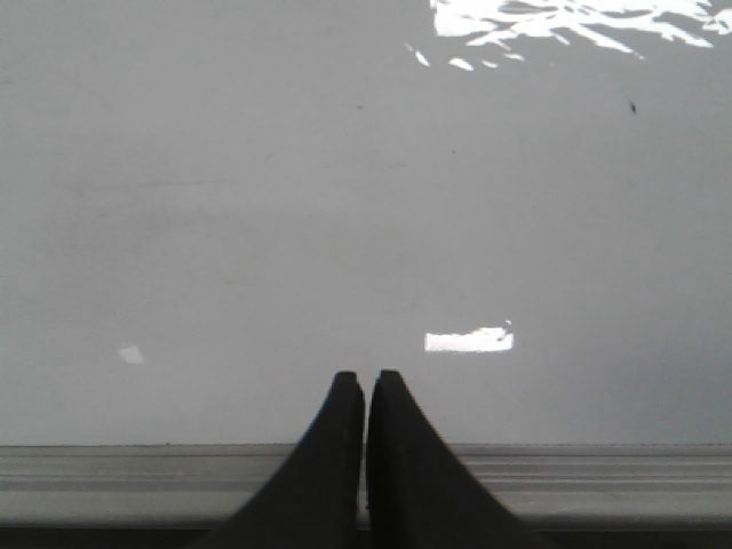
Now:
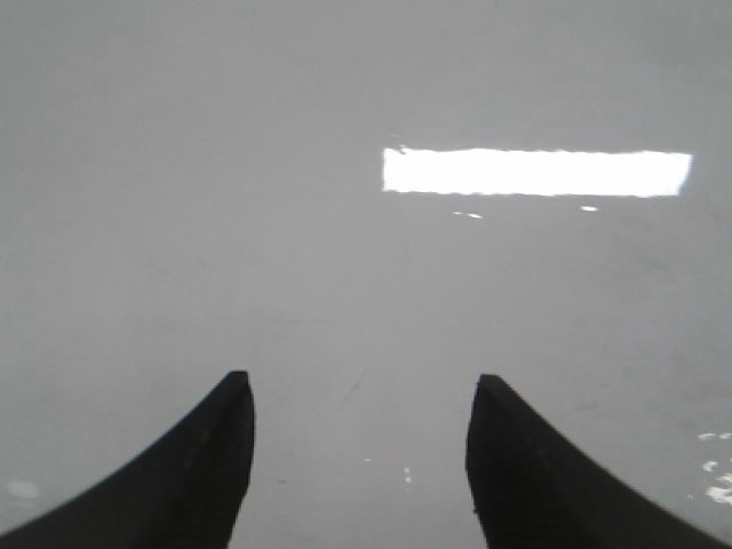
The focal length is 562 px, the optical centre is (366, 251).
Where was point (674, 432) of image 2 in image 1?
out of view
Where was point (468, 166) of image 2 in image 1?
out of view
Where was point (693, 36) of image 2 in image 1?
out of view
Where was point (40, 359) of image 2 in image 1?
out of view
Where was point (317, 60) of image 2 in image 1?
out of view
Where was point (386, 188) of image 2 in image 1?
out of view
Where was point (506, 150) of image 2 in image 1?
out of view
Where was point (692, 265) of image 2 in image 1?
out of view
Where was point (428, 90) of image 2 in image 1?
out of view
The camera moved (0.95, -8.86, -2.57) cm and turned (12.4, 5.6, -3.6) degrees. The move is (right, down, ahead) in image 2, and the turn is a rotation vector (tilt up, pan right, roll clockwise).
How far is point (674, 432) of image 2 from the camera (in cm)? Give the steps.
In image 1: out of view, so can't triangulate
Depth by eye ~ 20.0 cm
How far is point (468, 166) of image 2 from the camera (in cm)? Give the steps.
In image 1: out of view, so can't triangulate
Depth by eye ~ 22.0 cm
